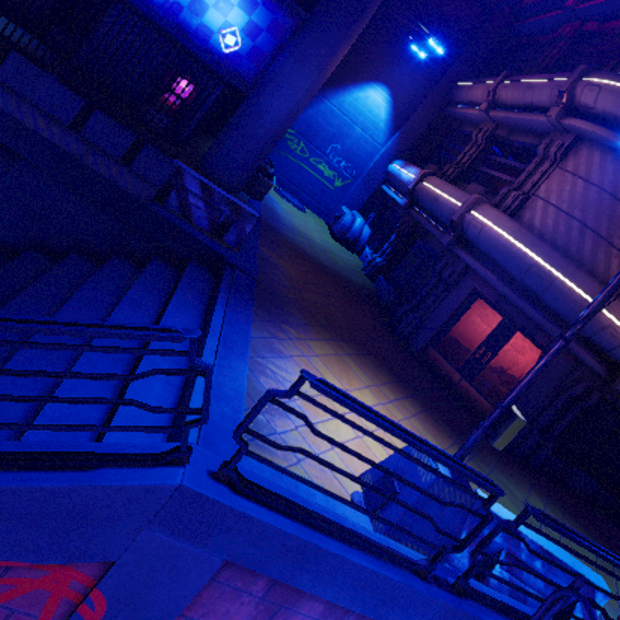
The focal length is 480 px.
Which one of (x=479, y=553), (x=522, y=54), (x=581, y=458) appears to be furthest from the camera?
(x=522, y=54)

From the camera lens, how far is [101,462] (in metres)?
4.41

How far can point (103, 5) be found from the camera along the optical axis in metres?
14.6

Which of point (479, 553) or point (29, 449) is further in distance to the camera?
point (479, 553)

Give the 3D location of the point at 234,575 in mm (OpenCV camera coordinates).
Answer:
(-677, 2510, 5208)

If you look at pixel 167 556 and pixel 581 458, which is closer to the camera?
pixel 167 556

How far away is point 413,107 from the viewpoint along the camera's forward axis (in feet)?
69.5

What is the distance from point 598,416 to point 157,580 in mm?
12440

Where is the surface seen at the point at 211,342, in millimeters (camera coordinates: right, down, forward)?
(-1336, 394, 7188)

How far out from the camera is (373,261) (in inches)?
741

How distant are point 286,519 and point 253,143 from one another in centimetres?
1224

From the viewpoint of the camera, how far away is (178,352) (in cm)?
408

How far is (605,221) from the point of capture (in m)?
11.1

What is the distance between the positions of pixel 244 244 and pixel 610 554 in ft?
29.7

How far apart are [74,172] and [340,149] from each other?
14.7 m

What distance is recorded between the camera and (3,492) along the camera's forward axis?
4208mm

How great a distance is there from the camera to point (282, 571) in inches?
191

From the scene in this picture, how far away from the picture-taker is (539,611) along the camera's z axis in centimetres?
493

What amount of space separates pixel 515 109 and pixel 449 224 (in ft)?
16.8

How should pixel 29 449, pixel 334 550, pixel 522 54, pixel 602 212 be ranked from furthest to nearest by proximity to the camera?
1. pixel 522 54
2. pixel 602 212
3. pixel 334 550
4. pixel 29 449

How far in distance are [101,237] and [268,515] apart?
23.5ft

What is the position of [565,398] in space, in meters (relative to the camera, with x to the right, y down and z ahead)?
(6.58, 2.22, 11.99)

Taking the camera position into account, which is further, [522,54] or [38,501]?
[522,54]
